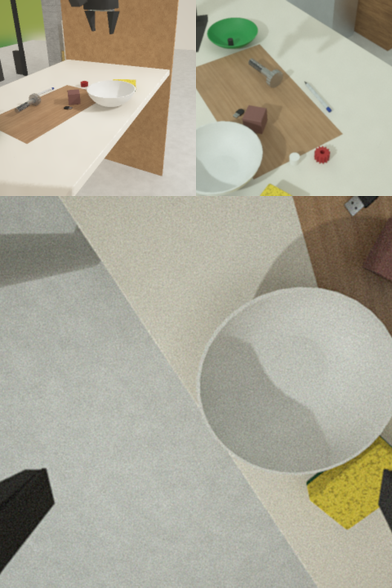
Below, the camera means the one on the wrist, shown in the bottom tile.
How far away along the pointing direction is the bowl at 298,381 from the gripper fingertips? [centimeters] 27 centimeters
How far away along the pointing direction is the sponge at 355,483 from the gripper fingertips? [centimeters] 25 centimeters
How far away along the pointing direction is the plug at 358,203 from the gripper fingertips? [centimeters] 26 centimeters
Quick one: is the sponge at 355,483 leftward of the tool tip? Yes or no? no
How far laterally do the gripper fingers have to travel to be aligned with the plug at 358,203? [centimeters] 10 centimeters to the right
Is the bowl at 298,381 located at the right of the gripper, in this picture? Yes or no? yes
